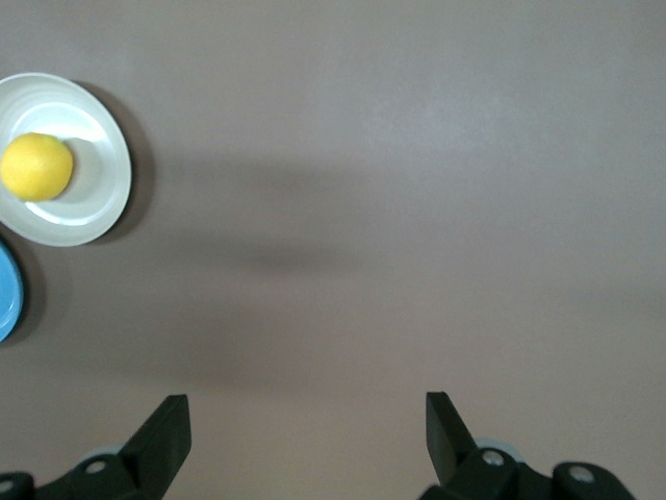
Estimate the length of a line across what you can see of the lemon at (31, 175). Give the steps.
Physical span ≈ 8.0 cm
Edges: (20, 199), (52, 136)
Span in pixels = sqrt((52 - 20)^2 + (199 - 136)^2) = 71 px
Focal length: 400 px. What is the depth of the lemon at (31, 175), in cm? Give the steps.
Distance = focal length * physical span / span in pixels = 400 * 8.0 / 71 = 45.1 cm
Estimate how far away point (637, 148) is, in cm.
43.6
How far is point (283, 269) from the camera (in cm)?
50.2
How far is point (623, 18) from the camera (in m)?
0.407
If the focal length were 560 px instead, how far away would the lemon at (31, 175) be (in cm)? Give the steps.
Distance = focal length * physical span / span in pixels = 560 * 8.0 / 71 = 63.1 cm
